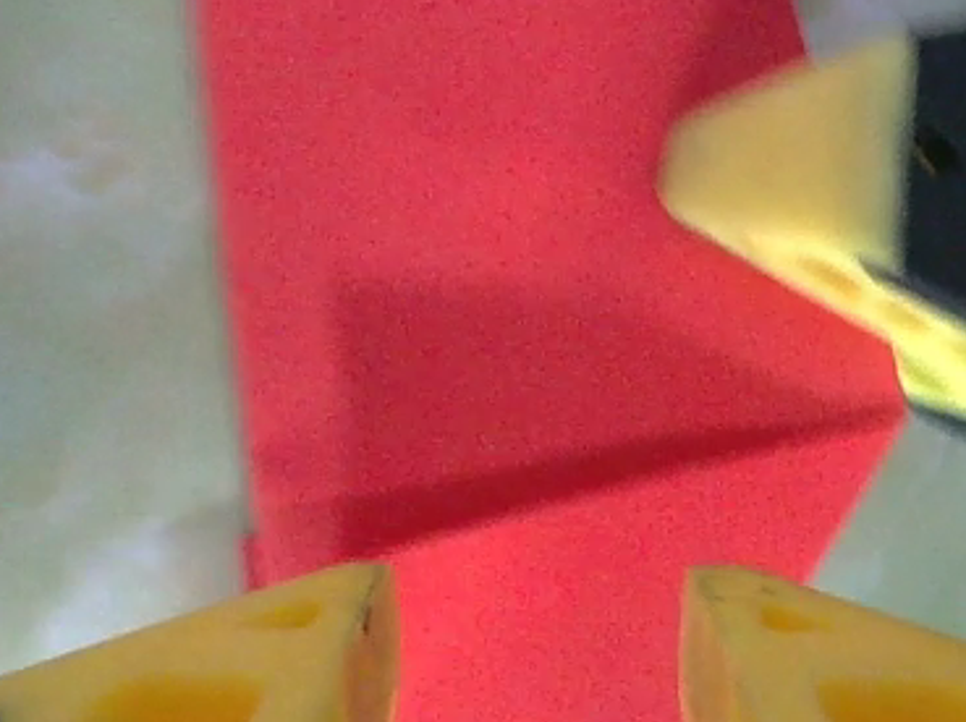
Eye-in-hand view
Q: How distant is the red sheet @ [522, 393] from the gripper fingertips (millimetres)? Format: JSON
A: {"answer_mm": 61}
